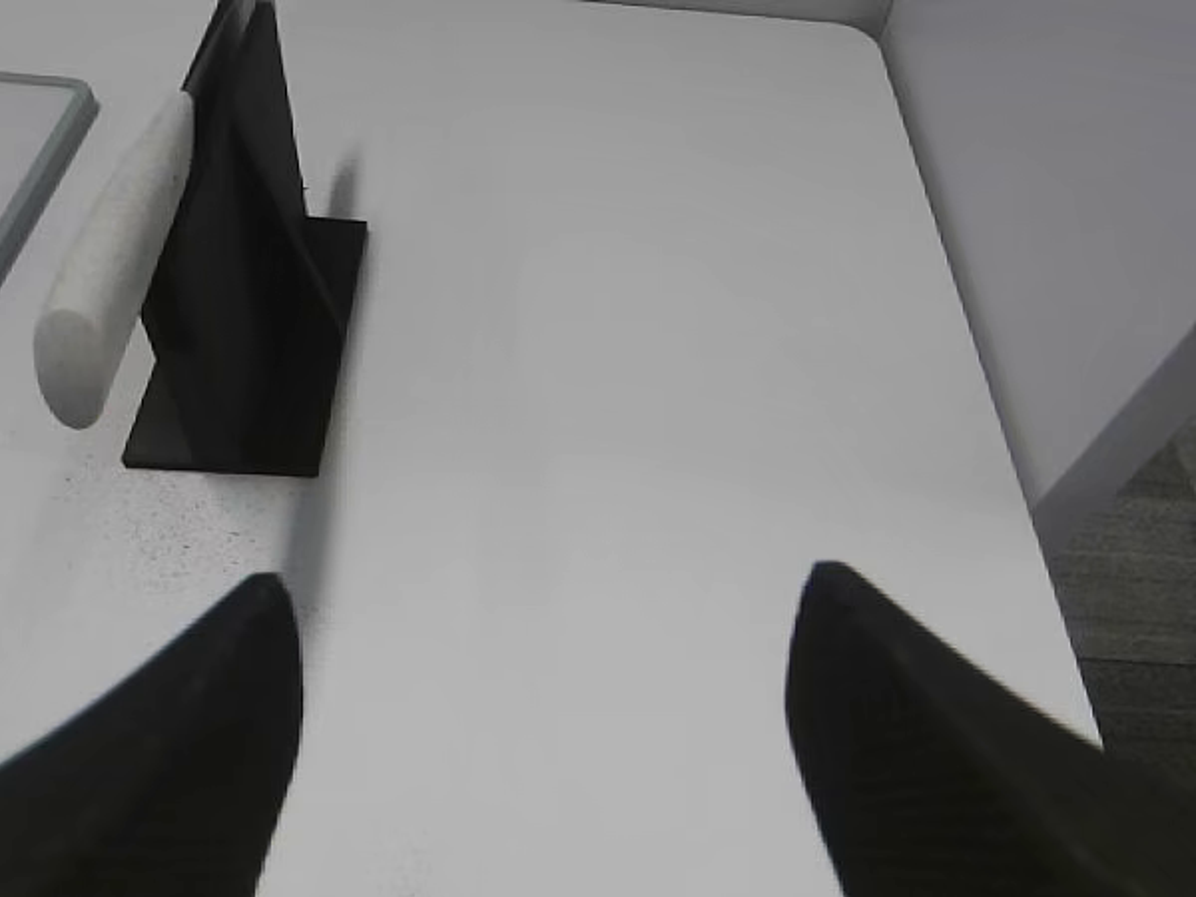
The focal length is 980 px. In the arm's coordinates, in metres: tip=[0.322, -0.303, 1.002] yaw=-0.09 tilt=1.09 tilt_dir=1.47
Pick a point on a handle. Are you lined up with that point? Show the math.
Handle: at (110, 250)
Spot straight below the gripper: below the image
Gap right in the image ≈ -0.118 m
Gap up in the image ≈ 0.157 m
Image right, in the arm's axes = (cos(yaw), sin(yaw)) = (cos(-0.09), sin(-0.09)) = (0.996, -0.090)
Image up, in the arm's axes = (-sin(yaw), cos(yaw)) = (0.090, 0.996)
Move = gap right × image right + gap up × image up = -0.118 × (0.996, -0.090) + 0.157 × (0.090, 0.996) = (-0.103, 0.167) m
New position = tip + move = (0.322, -0.303) + (-0.103, 0.167) = (0.219, -0.136) m
Distance to move = √((-0.103)² + 0.167²) = 0.196 m
Lined up (within 0.02 m)? 0.196 ≥ 0.02, so no
